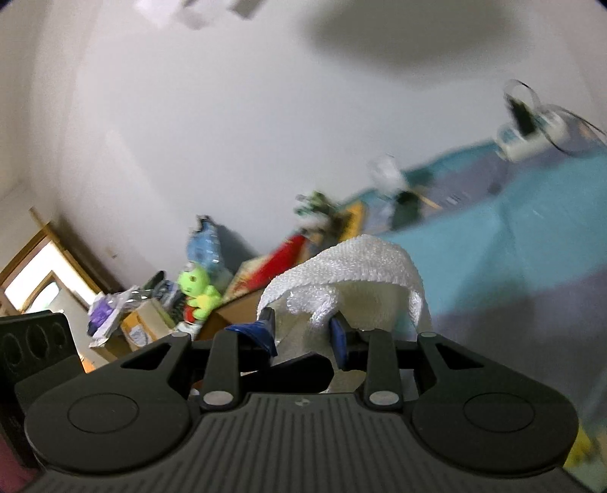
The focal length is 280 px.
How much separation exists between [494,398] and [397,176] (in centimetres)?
54.4

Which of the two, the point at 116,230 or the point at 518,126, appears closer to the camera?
the point at 518,126

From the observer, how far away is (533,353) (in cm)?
19.7

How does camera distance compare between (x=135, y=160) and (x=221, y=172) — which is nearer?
(x=221, y=172)

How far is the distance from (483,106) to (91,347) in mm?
1796

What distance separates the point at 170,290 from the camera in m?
1.046

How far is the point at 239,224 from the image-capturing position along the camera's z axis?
3.130 ft

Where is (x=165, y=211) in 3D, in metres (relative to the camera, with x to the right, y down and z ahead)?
(-0.566, -0.144, 1.054)

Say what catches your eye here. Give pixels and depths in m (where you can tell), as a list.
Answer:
- green plush toy (199, 290): 0.839 m
- bottle (205, 247): 0.933 m
- towel (353, 262)

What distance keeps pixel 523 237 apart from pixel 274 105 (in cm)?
60.6

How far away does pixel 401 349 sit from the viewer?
0.084 metres

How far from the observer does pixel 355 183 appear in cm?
71.4

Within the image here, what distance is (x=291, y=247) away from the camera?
29.05 inches

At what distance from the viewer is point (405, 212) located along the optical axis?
572 mm

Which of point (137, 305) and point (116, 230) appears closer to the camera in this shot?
point (137, 305)

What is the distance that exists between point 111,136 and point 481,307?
1269 millimetres

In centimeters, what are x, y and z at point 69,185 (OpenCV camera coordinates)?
(-143.5, -37.8, 125.6)

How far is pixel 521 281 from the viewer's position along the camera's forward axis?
267 mm
